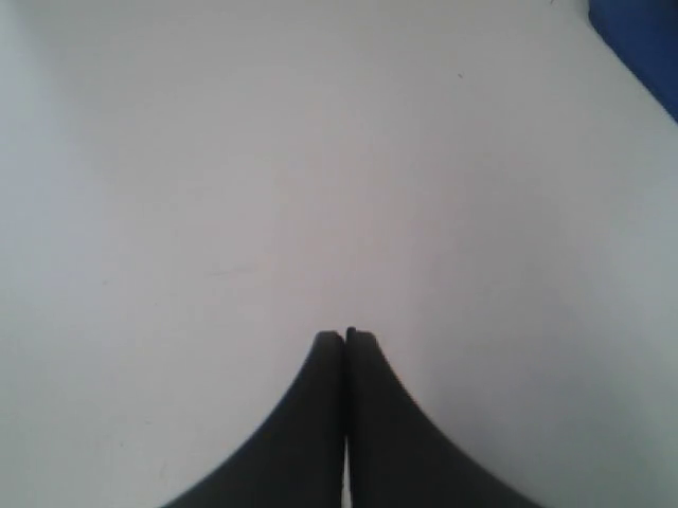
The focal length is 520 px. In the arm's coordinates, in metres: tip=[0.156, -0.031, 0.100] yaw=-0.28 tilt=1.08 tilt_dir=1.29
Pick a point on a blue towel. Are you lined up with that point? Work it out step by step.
Blue towel: at (639, 29)
Where the gripper would land if it went straight down: (341, 500)
Gap right in the image ≈ 0.225 m
Gap up in the image ≈ 0.322 m
Image right, in the arm's axes = (cos(yaw), sin(yaw)) = (cos(-0.28), sin(-0.28)) = (0.961, -0.276)
Image up, in the arm's axes = (-sin(yaw), cos(yaw)) = (0.276, 0.961)
Move = gap right × image right + gap up × image up = 0.225 × (0.961, -0.276) + 0.322 × (0.276, 0.961) = (0.305, 0.247) m
Target = tip + move = (0.156, -0.031) + (0.305, 0.247) = (0.461, 0.216) m
Distance to move = √(0.305² + 0.247²) = 0.392 m
Lined up (within 0.02 m)? 0.392 ≥ 0.02, so no
